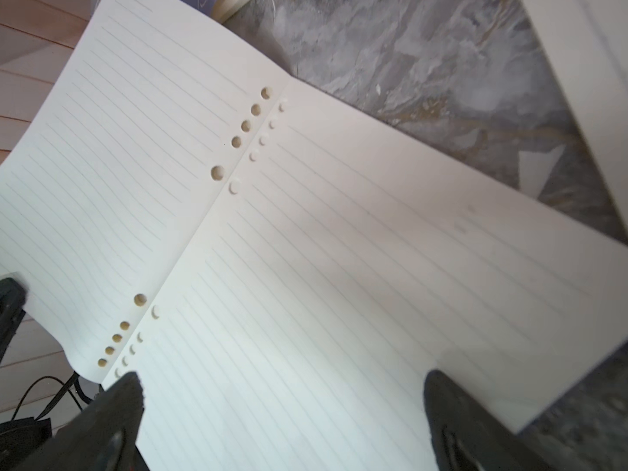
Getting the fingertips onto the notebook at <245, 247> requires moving 2.2 cm to the left, 1.1 cm up and 6.5 cm forward.
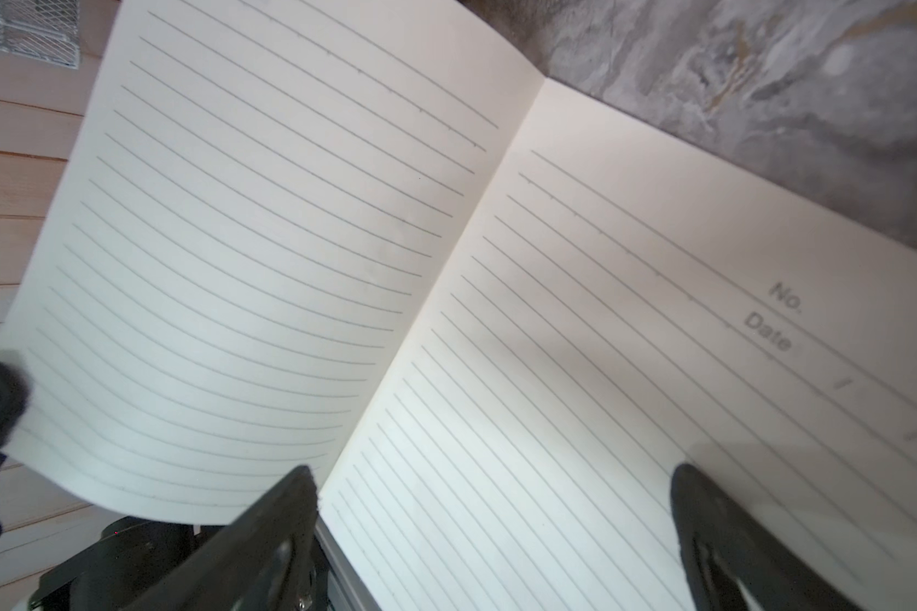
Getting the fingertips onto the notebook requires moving 4.4 cm to the left, 3.2 cm up and 6.0 cm forward.
